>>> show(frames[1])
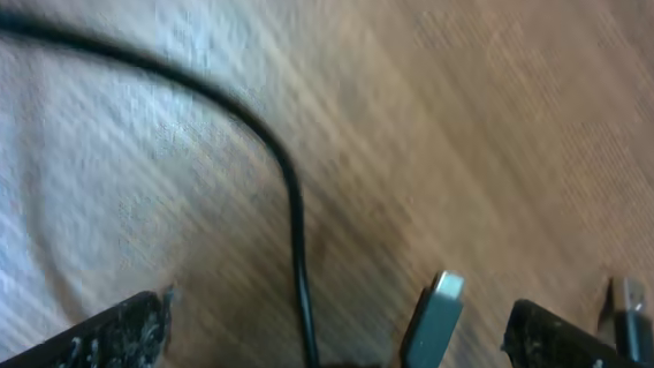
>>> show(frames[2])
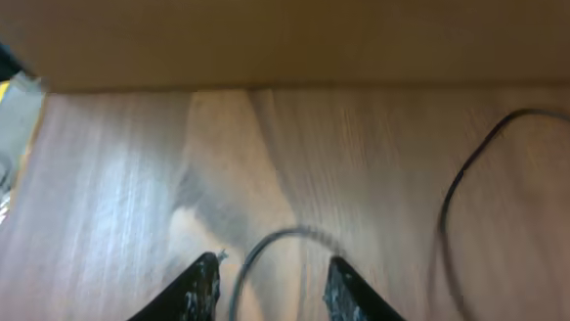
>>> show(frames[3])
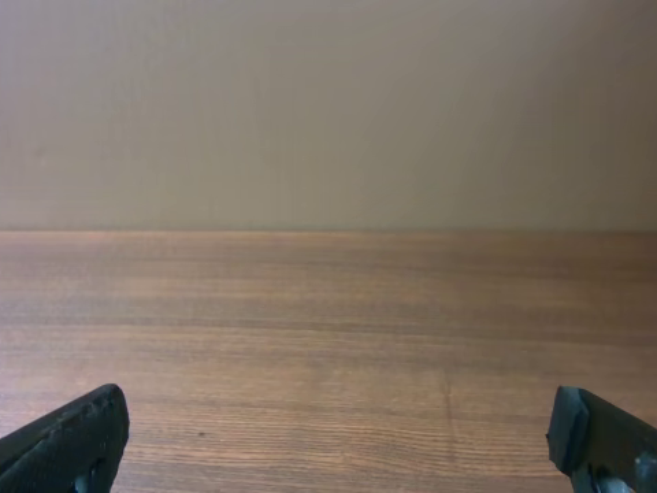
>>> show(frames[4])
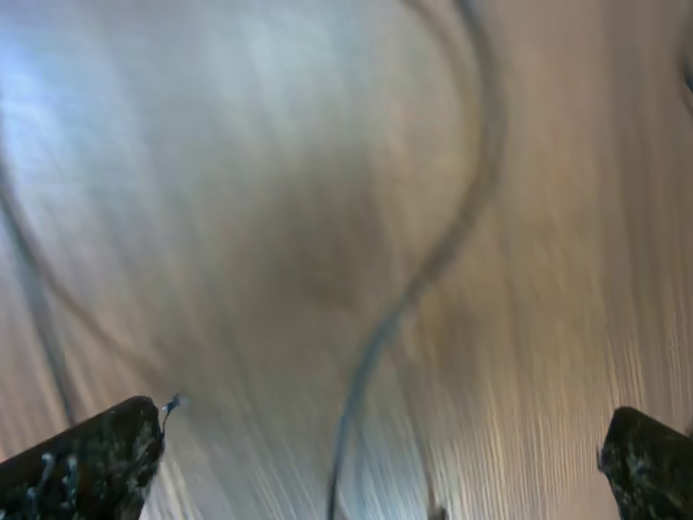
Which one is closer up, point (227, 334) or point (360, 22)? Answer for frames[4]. point (360, 22)
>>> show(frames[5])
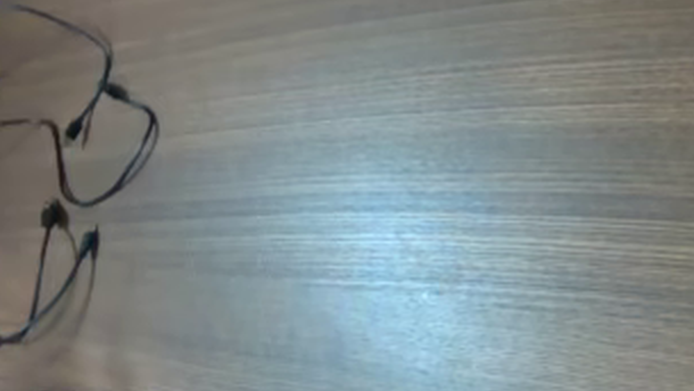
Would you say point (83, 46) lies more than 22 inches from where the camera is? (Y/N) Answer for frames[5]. Y
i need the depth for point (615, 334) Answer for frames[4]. ~9.0 inches
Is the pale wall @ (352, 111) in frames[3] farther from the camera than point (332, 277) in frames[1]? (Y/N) Y
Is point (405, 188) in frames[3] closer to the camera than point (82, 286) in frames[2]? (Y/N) N
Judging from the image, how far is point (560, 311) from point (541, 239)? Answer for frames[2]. ~1.9 inches
